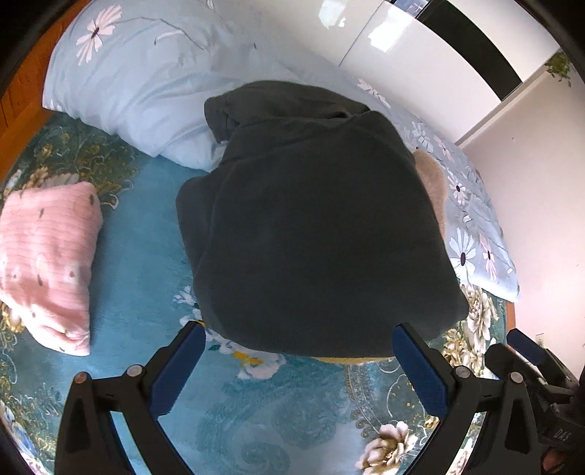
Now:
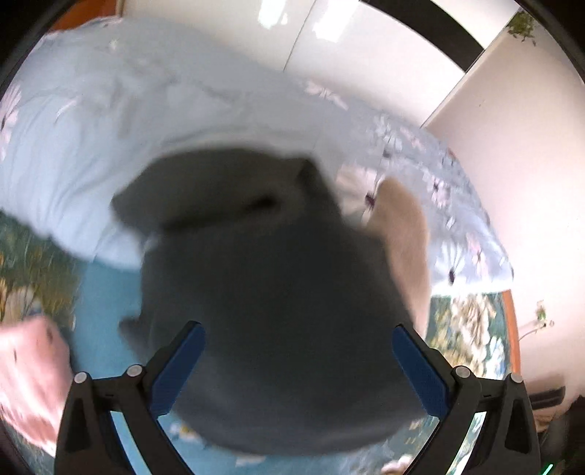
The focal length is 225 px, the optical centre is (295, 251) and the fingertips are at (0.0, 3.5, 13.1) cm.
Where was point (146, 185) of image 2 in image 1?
[244, 91]
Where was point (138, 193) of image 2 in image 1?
[236, 95]
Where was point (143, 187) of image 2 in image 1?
[241, 92]
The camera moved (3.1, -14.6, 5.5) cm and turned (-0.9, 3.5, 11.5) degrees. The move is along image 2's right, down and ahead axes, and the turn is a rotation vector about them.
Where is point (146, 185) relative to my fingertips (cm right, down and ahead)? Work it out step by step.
Same point in image 1: (244, 91)
Lens distortion: too large to triangulate
Depth by eye: about 19.3 cm
Right of the camera: about -15.8 cm
Down from the camera: about -7.1 cm
From the fingertips = (right, down, depth) - fingertips = (-15.8, -7.1, 19.3) - (0.0, 3.5, 13.1) = (-15.8, -10.6, 6.2) cm
Would the fingertips close on that exact spot? no
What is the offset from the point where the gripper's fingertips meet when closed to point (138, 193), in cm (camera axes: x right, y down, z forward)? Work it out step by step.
Same point in image 1: (236, 95)
Lens distortion: too large to triangulate
Depth by eye: about 19.2 cm
Right of the camera: about -16.9 cm
Down from the camera: about -6.2 cm
From the fingertips = (right, down, depth) - fingertips = (-16.9, -6.2, 19.2) - (0.0, 3.5, 13.1) = (-16.9, -9.7, 6.1) cm
Would the fingertips close on that exact spot? no
